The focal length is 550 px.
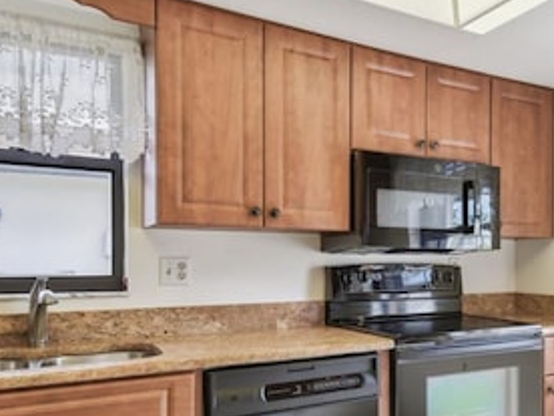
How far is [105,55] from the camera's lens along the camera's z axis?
228 centimetres

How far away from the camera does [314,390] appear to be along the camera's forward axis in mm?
1875

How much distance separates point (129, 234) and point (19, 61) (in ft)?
2.21

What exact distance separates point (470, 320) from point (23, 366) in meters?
1.79

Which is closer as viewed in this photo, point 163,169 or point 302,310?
point 163,169

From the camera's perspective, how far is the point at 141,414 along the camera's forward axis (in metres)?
1.71

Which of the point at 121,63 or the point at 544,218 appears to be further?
the point at 544,218

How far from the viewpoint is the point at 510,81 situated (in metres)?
2.73

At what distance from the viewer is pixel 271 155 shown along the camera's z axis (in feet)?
7.45

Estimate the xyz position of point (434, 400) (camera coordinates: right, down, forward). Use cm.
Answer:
(62, 76, 204)

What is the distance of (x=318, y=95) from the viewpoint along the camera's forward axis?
2363 mm

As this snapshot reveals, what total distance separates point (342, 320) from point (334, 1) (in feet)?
4.36

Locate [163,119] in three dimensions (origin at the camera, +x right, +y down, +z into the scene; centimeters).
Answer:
(-37, -30, 214)

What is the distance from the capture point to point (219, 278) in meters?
2.44

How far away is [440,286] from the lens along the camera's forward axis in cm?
272

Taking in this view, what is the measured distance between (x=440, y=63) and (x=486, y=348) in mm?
1340

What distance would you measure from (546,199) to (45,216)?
231 centimetres

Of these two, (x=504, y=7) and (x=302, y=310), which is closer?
(x=504, y=7)

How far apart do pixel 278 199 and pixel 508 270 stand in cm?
154

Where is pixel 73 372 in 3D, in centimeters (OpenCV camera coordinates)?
(-54, 46, 166)

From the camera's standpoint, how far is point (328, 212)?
232 cm
